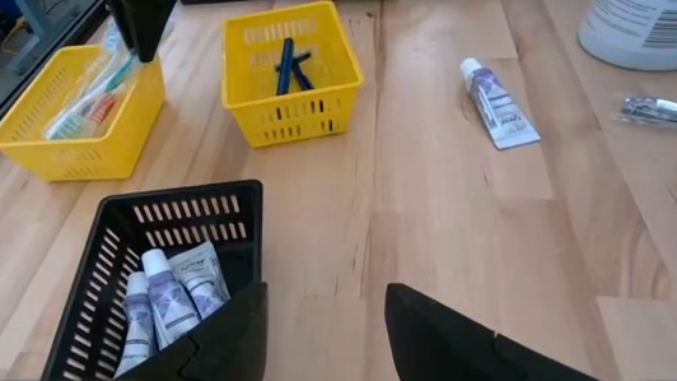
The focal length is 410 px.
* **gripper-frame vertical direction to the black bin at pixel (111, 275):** down
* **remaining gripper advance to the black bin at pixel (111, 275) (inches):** 5.8
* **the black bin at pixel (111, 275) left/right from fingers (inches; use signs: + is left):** 5.1
